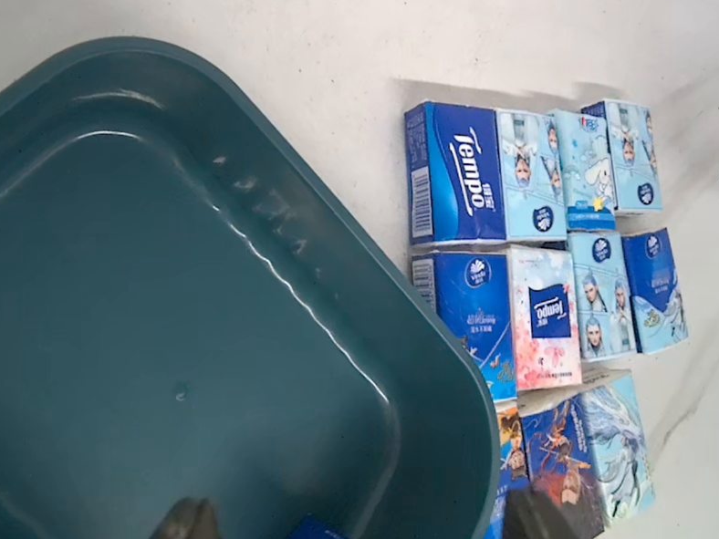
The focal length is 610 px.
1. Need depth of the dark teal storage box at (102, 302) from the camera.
About 0.255 meters
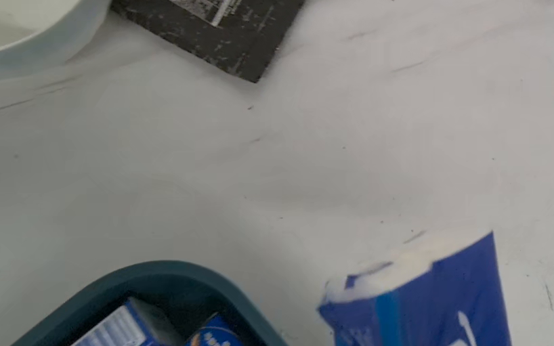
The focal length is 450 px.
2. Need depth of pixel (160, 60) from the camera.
About 0.317 meters
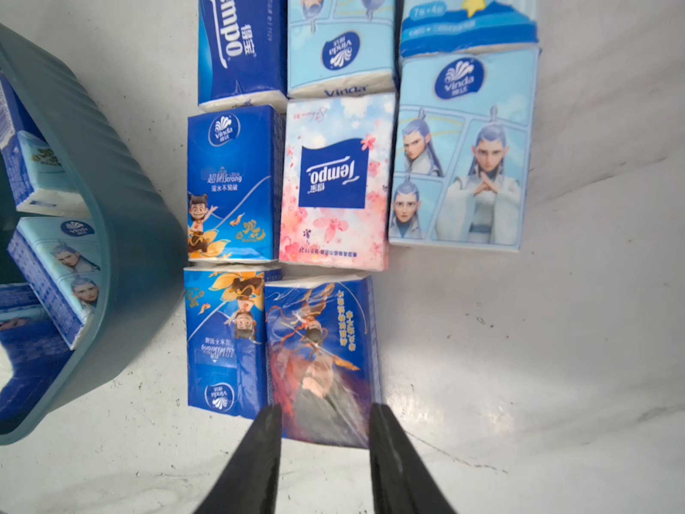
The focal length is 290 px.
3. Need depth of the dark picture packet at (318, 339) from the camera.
About 0.135 meters
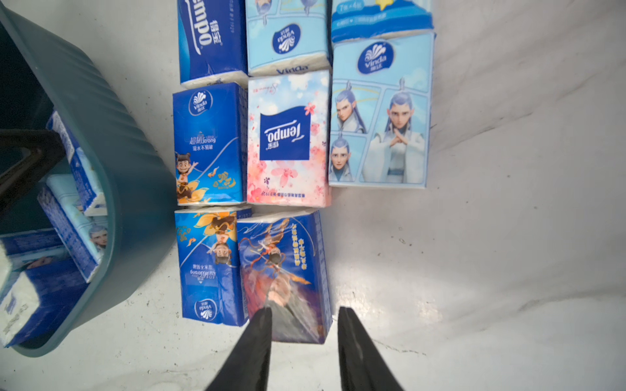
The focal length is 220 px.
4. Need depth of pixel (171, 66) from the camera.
About 0.188 meters
